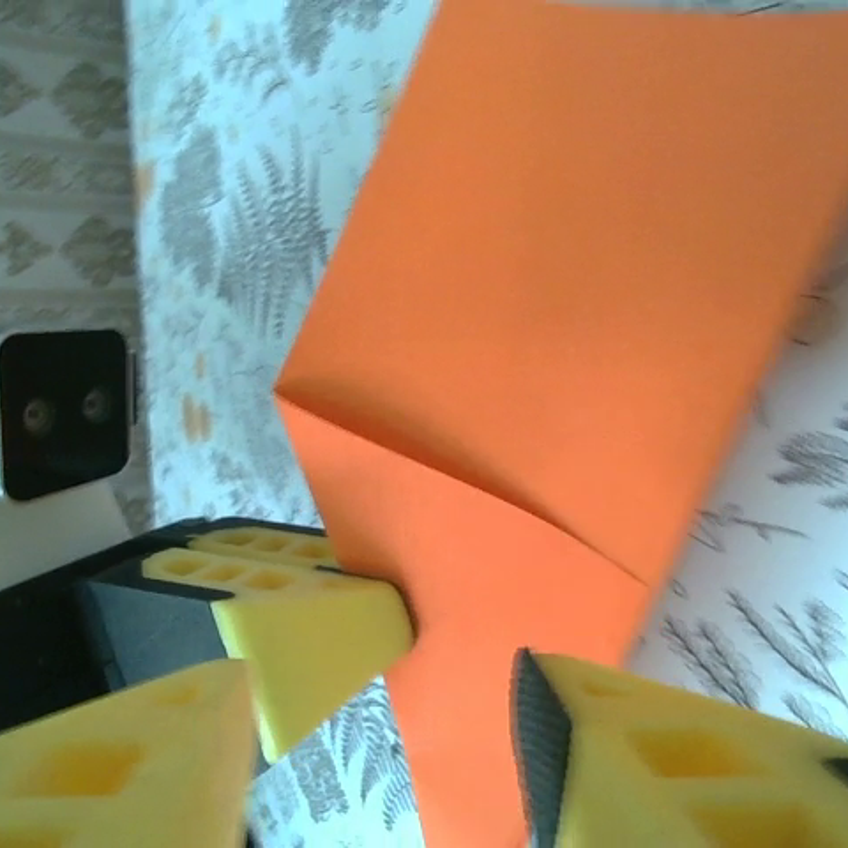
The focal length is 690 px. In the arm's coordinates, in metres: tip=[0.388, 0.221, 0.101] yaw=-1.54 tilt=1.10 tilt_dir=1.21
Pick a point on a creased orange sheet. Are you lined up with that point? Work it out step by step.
Creased orange sheet: at (606, 198)
Where the gripper would land if lowered straight down: (778, 574)
Gap right in the picture ~ -0.015 m
Gap up in the picture ~ 0.073 m
Picture right, in the arm's axes = (cos(yaw), sin(yaw)) = (cos(-1.54), sin(-1.54)) = (0.031, -1.000)
Picture up, in the arm's axes = (-sin(yaw), cos(yaw)) = (1.000, 0.031)
Move = gap right * picture right + gap up * picture up = -0.015 * (0.031, -1.000) + 0.073 * (1.000, 0.031) = (0.073, 0.017) m
Target = tip + move = (0.388, 0.221) + (0.073, 0.017) = (0.461, 0.238) m
Length of the move = sqrt(0.073**2 + 0.017**2) = 0.075 m
Lined up (within 0.02 m)? 0.075 >= 0.02, so no
